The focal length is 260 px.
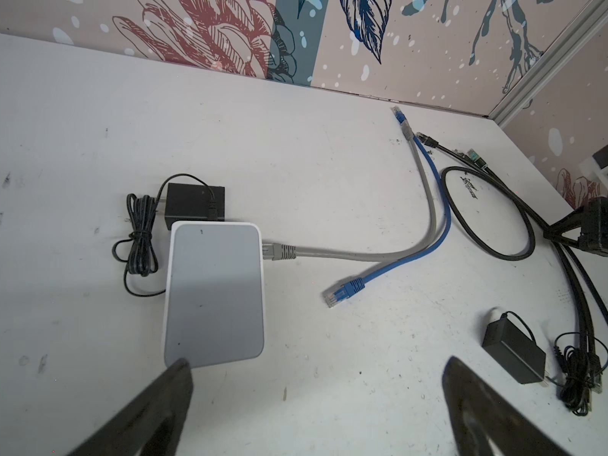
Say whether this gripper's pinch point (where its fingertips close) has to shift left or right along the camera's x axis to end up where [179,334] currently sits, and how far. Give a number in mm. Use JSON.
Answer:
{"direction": "left", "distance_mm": 87}

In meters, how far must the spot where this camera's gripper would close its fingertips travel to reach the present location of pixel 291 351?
0.131

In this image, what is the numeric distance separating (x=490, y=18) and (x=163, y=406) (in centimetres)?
73.6

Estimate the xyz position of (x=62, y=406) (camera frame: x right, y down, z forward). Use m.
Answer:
(-0.146, 0.101, 0.165)

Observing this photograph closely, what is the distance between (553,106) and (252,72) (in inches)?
27.89

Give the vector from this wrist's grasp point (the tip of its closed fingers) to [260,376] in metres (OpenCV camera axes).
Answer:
(-0.036, 0.057, 0.106)

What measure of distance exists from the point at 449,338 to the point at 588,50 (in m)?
0.716

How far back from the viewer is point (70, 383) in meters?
0.171

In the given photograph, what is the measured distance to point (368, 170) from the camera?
378 millimetres

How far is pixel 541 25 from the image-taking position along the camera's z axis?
0.526 m

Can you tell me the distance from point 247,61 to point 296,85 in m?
0.098

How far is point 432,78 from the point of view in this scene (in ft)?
1.852

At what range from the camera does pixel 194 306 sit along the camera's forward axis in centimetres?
18.9

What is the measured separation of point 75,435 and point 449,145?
1.998ft

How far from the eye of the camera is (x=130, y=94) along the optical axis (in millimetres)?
319

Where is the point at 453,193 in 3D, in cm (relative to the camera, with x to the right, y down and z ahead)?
(24.8, -5.3, 41.3)

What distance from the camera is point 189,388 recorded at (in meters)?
0.097

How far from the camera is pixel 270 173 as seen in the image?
1.040 feet

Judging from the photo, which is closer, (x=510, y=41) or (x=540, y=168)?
(x=510, y=41)

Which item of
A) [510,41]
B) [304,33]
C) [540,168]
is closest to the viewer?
[304,33]

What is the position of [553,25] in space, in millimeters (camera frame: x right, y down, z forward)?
(556, -421, 534)

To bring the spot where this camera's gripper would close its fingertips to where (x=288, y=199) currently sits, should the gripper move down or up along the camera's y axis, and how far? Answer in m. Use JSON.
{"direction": "up", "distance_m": 0.081}

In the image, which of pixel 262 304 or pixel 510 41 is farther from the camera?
pixel 510 41

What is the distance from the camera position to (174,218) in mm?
224

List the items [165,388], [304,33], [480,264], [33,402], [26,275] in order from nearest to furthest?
[165,388]
[33,402]
[26,275]
[480,264]
[304,33]

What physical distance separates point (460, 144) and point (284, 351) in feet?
1.718

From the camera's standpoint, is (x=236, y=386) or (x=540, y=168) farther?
(x=540, y=168)
